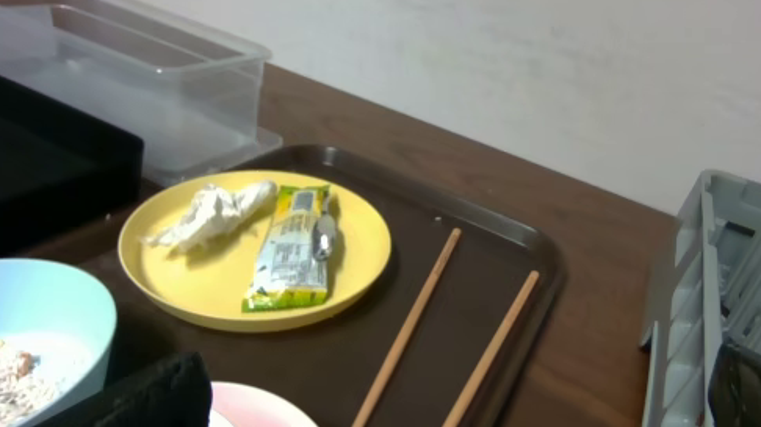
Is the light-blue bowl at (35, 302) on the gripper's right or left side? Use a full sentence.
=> The light-blue bowl at (35, 302) is positioned to the gripper's left.
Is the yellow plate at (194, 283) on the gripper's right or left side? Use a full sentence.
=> The yellow plate at (194, 283) is positioned to the gripper's left.
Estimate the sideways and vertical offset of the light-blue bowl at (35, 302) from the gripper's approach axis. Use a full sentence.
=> Aligning the claw with the light-blue bowl at (35, 302) in the end effector's frame takes 22.4 centimetres to the left and 8.9 centimetres down.
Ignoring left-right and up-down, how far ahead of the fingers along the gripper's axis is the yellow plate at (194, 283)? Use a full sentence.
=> The gripper's remaining advance to be level with the yellow plate at (194, 283) is 21.2 centimetres.
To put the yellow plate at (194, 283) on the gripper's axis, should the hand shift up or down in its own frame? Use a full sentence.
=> In gripper coordinates, pointing straight at the yellow plate at (194, 283) requires the gripper to move down.
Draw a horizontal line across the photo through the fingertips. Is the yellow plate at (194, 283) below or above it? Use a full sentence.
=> The yellow plate at (194, 283) appears above the fingertips in the photo.
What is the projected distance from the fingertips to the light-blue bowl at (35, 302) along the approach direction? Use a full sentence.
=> Moving straight along its axis, the tool tip reaches the level of the light-blue bowl at (35, 302) after 15.1 centimetres.
